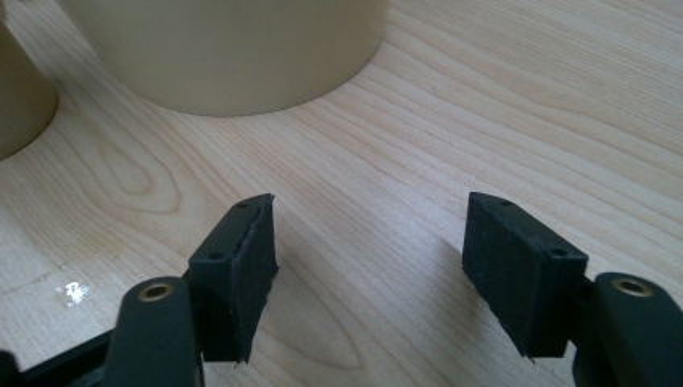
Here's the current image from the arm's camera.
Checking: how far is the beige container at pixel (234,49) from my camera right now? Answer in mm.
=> Looks like 113mm.
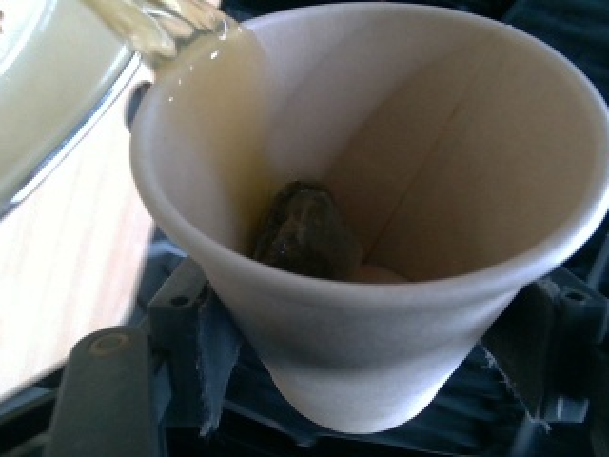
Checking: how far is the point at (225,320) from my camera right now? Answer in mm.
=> Looks like 83mm.
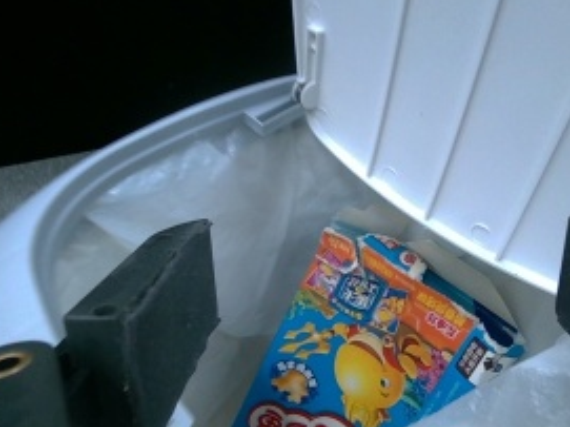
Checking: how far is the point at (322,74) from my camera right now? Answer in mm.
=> Looks like 196mm.
